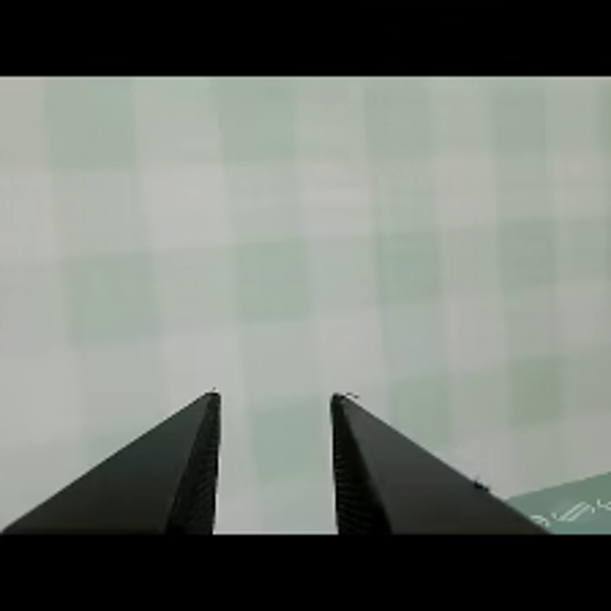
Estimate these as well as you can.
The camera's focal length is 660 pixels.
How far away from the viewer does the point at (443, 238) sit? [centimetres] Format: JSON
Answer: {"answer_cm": 35.0}
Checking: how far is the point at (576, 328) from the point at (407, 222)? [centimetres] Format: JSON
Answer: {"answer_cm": 12.8}
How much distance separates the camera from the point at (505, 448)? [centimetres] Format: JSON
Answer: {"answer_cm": 37.0}
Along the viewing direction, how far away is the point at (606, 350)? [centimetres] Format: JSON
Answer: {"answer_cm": 39.3}
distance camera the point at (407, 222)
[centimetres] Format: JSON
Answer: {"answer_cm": 34.2}
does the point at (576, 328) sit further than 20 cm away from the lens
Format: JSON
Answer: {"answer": true}
